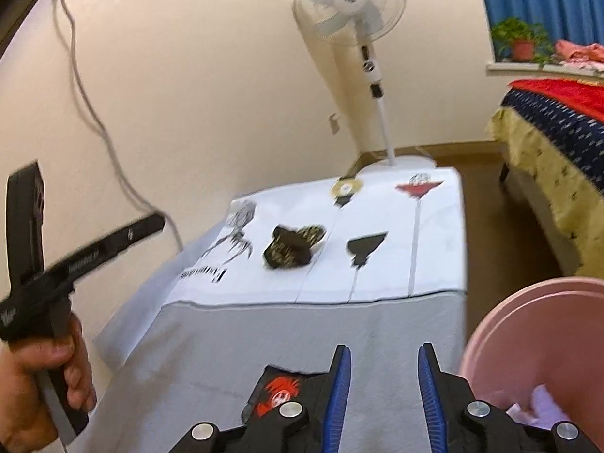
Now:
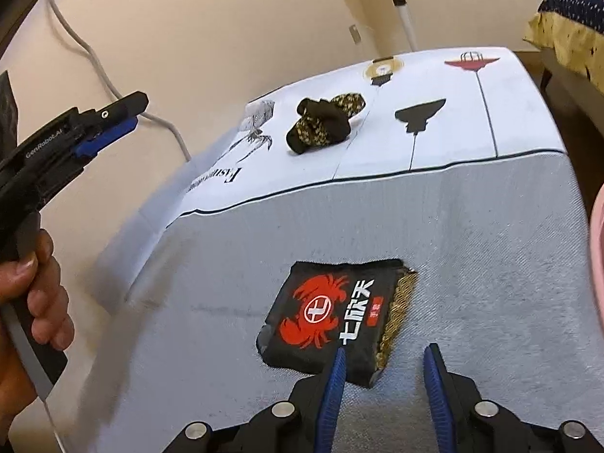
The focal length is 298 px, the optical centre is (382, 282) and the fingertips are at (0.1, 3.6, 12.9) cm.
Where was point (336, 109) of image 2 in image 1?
[301, 240]
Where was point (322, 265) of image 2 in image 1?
[284, 371]
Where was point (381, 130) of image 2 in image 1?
[335, 258]
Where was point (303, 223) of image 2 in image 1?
[271, 335]
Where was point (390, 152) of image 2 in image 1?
[337, 283]
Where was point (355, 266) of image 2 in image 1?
[304, 375]
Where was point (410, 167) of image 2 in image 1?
[349, 299]
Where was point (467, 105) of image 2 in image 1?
[401, 241]
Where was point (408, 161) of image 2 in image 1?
[349, 294]
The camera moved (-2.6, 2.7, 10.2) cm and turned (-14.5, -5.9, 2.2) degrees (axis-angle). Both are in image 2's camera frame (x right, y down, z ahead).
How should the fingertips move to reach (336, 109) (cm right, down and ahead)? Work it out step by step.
Match in image 1: (301, 240)
Lens distortion: too large to triangulate
Depth by eye ≈ 25.8 cm
Right of the camera ≈ -4.7 cm
Down from the camera ≈ -17.2 cm
Offset = (right, down, depth) - fingertips = (-4.7, -17.2, 25.8) - (0.1, 3.6, 12.9) = (-4.8, -20.8, 12.9) cm
Between the fingers? no
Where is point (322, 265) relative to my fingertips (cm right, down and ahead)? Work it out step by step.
Match in image 1: (284, 371)
Lens distortion: too large to triangulate
Depth by eye ≈ 18.5 cm
Right of the camera = (x - centre x) · depth / focal length = (322 - 382) · 18.5 / 298 = -3.7 cm
Down from the camera = (y - centre y) · depth / focal length = (265 - 282) · 18.5 / 298 = -1.1 cm
Offset = (right, down, depth) - fingertips = (-3.7, -1.1, 18.5) - (0.1, 3.6, 12.9) = (-3.8, -4.7, 5.6) cm
Between the fingers? no
